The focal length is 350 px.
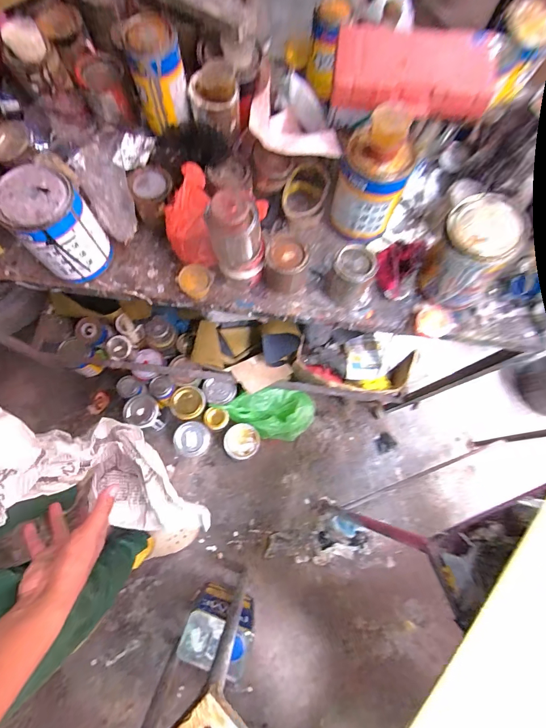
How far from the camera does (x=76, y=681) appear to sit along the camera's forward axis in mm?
982

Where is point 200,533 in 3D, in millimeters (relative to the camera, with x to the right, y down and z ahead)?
(-225, 523, 1093)

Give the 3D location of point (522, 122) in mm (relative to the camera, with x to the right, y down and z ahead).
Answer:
(367, -355, 520)

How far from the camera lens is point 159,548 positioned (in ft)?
3.402

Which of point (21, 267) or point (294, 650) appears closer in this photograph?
point (21, 267)

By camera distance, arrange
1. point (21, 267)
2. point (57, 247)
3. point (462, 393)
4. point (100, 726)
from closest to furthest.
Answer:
point (57, 247)
point (21, 267)
point (100, 726)
point (462, 393)

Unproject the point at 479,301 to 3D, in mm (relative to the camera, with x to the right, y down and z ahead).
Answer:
(352, -107, 602)

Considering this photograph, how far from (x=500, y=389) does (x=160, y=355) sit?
1.209m

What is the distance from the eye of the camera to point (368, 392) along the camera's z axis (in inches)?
40.44

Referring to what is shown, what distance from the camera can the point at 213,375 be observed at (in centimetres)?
109.6

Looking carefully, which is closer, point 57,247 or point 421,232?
point 57,247

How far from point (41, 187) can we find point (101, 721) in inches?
51.68

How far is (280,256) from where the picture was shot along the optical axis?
53.3 centimetres

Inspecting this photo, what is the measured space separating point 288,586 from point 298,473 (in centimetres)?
32.6

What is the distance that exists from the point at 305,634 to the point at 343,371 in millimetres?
768

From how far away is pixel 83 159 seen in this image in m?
0.529

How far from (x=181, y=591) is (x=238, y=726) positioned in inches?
23.24

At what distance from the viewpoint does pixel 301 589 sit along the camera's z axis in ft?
3.467

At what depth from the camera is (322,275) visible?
60.6 cm

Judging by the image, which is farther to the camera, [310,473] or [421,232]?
[310,473]

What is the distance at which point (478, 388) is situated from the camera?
132.8cm

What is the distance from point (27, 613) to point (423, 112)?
78.3 cm

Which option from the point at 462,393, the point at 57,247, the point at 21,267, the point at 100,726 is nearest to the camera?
the point at 57,247
